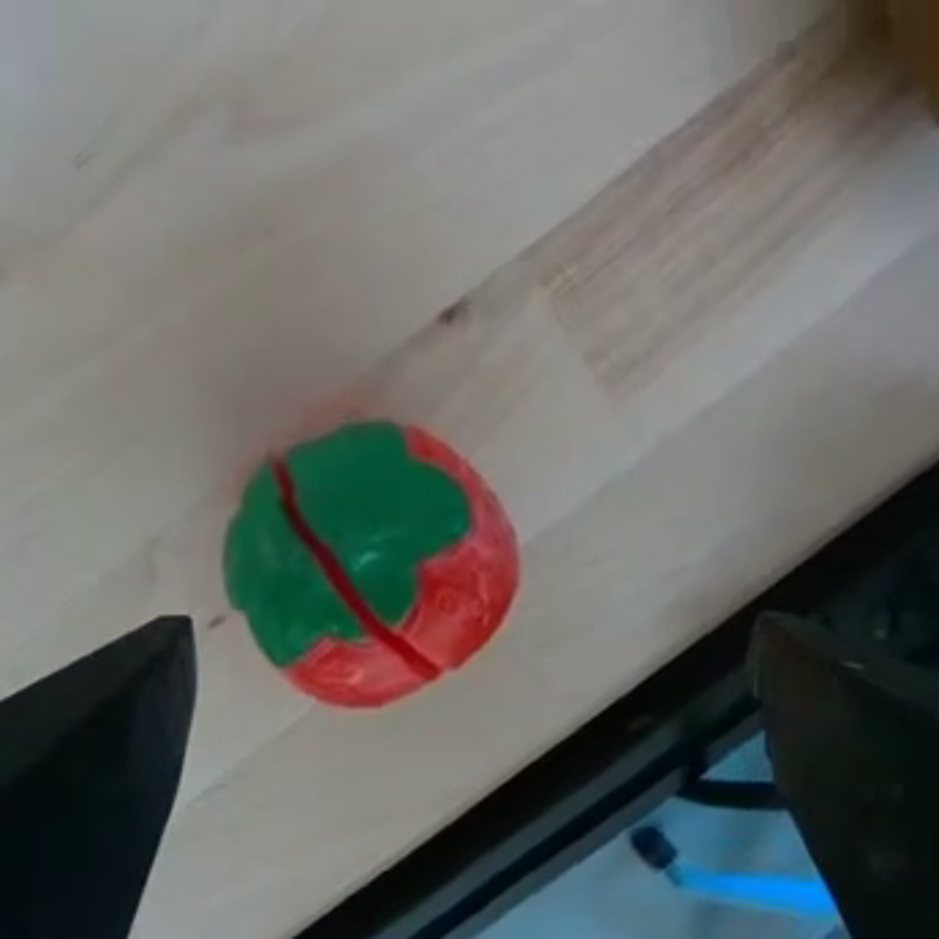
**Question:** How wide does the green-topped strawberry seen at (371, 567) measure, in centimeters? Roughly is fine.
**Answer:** About 4 cm across.

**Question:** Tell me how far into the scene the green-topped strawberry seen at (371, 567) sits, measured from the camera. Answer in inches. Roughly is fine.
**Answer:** It's about 5 in away.

